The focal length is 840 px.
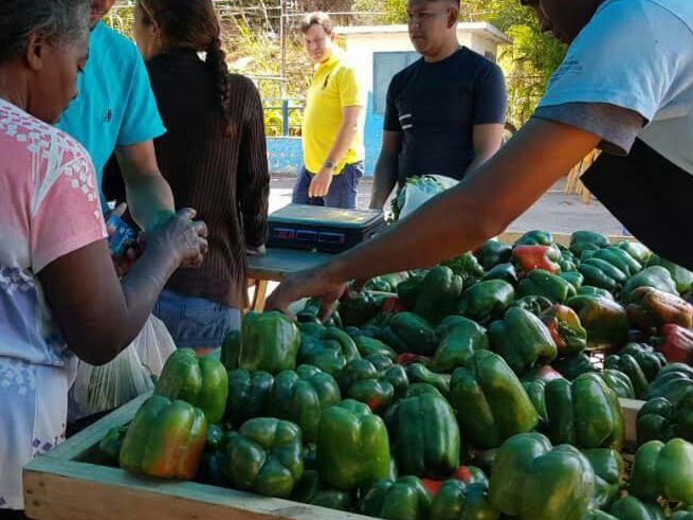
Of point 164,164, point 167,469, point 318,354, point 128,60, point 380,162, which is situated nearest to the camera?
point 167,469

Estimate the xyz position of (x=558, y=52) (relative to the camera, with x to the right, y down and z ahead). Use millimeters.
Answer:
(4346, -4268, 17292)

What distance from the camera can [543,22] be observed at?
7.43ft

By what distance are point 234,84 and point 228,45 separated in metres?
23.7

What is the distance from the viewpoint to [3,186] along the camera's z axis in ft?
4.96

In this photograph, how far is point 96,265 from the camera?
163 centimetres

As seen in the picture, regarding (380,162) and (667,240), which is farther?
(380,162)

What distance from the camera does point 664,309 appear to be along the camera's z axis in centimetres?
260

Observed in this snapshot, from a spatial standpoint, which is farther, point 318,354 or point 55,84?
point 318,354

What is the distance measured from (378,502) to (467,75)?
144 inches

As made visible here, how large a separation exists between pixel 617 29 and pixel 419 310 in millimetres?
1202

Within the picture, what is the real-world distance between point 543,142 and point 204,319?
222cm

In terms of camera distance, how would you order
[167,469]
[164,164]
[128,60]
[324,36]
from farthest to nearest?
[324,36] → [164,164] → [128,60] → [167,469]

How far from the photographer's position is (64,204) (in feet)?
5.11

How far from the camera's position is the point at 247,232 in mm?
4113

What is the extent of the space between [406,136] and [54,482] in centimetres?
383

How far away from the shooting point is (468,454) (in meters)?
1.83

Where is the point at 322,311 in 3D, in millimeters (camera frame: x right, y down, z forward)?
(-76, 160, 2612)

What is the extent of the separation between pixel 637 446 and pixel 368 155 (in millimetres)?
16910

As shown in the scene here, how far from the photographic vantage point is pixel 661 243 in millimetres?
2139

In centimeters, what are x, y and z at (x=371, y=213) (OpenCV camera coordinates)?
(13, -25, 443)

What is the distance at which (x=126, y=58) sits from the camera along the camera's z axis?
2.69 meters
